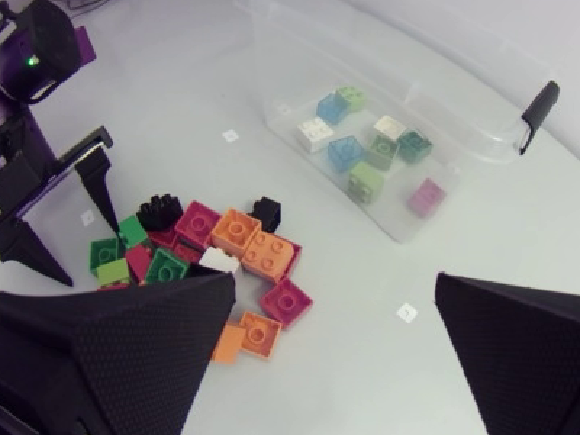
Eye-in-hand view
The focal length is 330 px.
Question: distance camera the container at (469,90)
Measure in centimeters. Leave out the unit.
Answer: 30.2

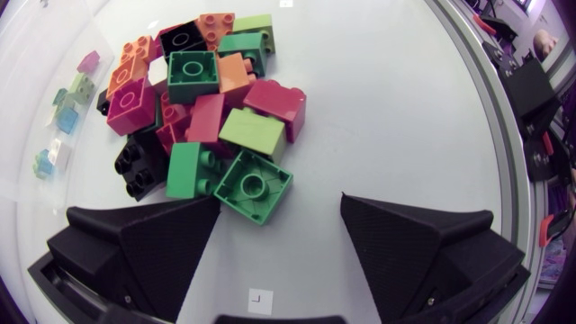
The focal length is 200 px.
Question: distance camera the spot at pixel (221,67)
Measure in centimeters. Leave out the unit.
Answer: 12.3

